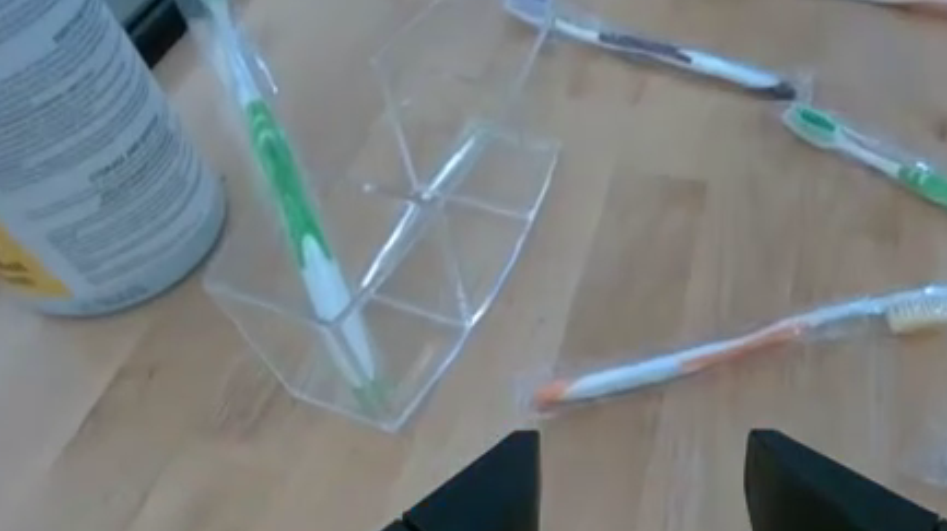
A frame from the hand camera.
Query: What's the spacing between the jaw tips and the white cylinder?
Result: 0.264 meters
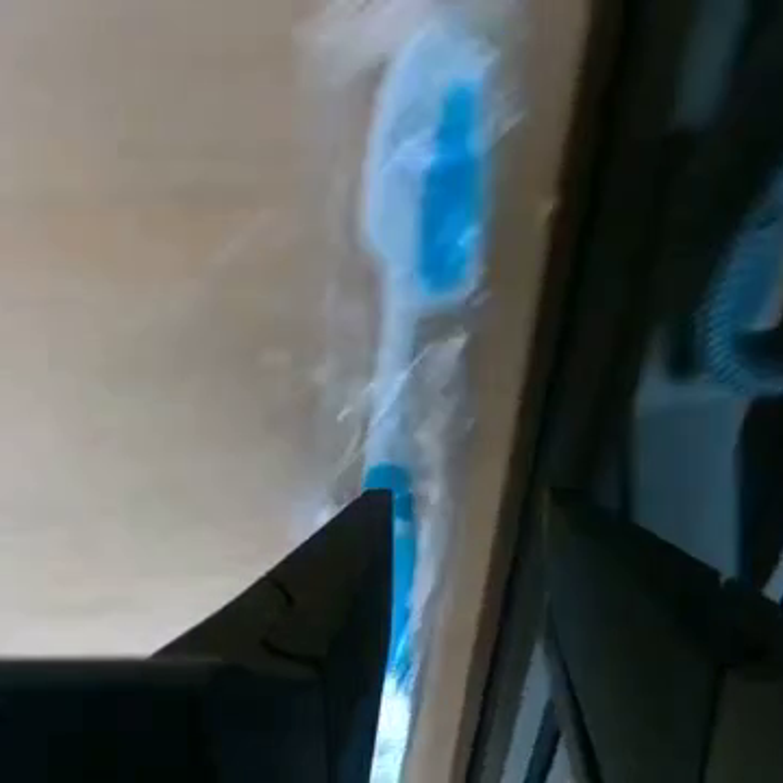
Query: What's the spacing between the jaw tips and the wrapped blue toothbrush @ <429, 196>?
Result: 0.048 meters
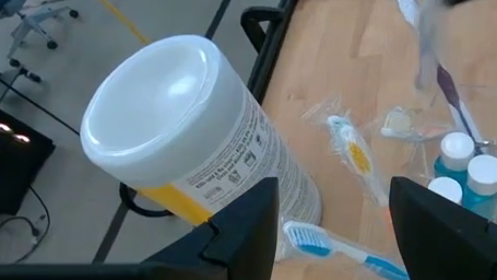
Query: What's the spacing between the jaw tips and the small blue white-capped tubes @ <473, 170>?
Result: 0.172 meters
